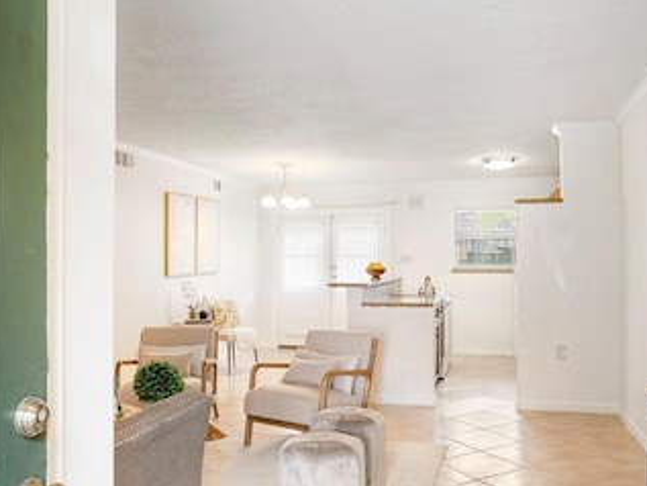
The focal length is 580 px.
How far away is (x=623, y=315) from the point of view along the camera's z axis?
4.52 metres

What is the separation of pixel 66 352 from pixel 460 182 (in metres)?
7.42

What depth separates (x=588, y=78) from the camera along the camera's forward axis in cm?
376

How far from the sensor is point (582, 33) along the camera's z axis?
10.0ft

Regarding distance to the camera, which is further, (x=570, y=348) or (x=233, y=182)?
(x=233, y=182)

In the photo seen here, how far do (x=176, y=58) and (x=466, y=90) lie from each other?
1.91 m

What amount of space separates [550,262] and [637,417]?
146 centimetres

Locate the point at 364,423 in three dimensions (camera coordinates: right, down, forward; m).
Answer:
(0.23, 0.99, 3.11)

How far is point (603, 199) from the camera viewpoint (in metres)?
4.75

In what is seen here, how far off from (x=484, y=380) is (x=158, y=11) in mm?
4954

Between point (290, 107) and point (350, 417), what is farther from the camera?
point (290, 107)

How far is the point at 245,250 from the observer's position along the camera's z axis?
861 cm

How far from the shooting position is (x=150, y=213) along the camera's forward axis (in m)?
6.32

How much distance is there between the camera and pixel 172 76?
387 cm

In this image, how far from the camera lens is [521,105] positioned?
440 centimetres

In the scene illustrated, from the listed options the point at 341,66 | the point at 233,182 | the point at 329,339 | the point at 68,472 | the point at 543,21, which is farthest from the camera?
the point at 233,182

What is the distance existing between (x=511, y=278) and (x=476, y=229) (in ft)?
2.71

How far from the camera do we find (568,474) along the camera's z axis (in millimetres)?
3367

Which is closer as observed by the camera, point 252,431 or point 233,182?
point 252,431

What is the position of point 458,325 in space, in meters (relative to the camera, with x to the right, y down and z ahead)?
(1.88, 1.16, 7.92)

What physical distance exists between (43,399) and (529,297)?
4.63 m

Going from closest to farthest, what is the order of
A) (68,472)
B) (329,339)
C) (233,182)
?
(68,472), (329,339), (233,182)

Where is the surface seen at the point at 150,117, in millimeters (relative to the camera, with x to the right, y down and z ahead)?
(-1393, -998, 4901)
